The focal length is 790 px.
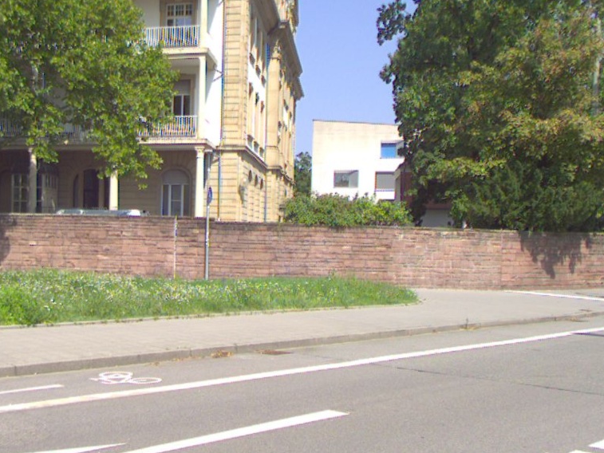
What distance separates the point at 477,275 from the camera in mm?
32604

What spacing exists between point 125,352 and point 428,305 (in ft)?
38.4

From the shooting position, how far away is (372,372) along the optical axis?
34.4 ft

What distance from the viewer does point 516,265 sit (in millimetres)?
33628

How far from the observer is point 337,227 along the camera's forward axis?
30165 millimetres

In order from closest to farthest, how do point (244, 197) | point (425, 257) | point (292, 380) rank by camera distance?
point (292, 380) → point (425, 257) → point (244, 197)

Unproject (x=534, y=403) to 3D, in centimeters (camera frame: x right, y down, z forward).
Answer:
(230, 174, 867)

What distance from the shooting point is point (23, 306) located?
41.7 feet

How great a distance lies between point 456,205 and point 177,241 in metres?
32.0

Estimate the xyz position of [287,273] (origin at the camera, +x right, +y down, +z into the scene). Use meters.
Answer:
(-0.48, 1.37, 24.41)

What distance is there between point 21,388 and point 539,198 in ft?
92.2

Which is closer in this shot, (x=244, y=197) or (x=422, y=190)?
(x=244, y=197)

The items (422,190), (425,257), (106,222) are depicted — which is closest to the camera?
(106,222)

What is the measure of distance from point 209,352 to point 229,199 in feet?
99.1

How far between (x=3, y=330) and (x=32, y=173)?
96.6ft

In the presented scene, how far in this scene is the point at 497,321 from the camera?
19.1 metres

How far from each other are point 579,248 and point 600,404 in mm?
28489

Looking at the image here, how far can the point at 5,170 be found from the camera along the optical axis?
42761mm

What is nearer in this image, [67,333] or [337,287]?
[67,333]

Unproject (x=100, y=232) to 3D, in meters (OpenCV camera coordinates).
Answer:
(-7.48, 0.20, 28.91)

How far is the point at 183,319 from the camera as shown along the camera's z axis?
14.7 metres

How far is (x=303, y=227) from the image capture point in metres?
29.8

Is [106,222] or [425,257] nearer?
[106,222]
